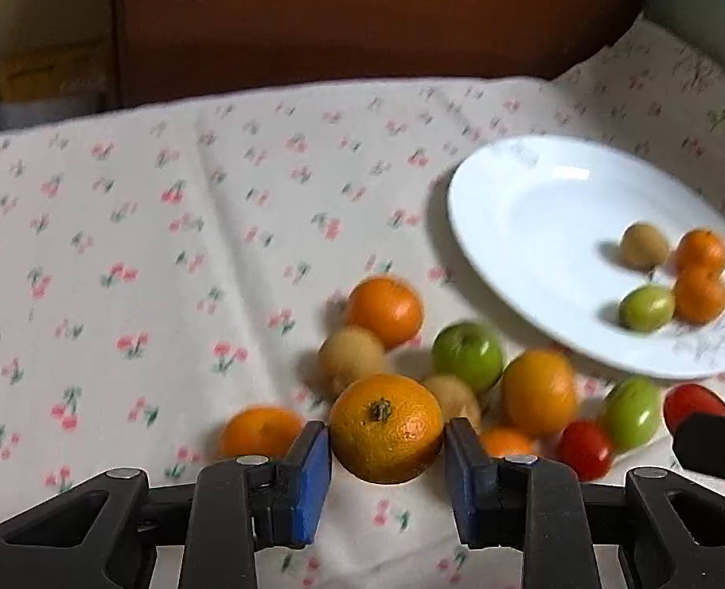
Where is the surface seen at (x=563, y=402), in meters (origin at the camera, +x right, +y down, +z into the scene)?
(0.078, 0.042, 0.220)

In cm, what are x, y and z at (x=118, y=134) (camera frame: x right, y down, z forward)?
(-15.7, -10.2, 34.8)

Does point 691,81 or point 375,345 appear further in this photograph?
point 691,81

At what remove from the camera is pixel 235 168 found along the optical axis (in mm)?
338

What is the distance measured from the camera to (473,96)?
44.2 centimetres

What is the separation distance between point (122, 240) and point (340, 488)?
0.17 m

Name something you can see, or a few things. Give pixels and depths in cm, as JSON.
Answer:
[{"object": "white plate", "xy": [535, 220], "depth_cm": 33.5}, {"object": "red tomato", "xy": [584, 448], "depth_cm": 21.6}]

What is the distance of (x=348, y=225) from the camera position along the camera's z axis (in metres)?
0.32

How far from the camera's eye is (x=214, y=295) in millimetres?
268

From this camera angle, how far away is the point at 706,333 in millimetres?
277

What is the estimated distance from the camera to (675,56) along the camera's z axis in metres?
0.41

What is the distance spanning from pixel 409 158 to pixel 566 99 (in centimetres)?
19.1

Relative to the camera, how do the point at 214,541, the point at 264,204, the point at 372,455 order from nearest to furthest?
the point at 214,541 < the point at 372,455 < the point at 264,204

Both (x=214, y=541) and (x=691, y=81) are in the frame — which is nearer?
(x=214, y=541)

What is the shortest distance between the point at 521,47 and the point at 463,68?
5.6cm

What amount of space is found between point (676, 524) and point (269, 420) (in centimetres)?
14.9

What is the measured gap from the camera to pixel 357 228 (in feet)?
1.03

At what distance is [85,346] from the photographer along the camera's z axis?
238mm
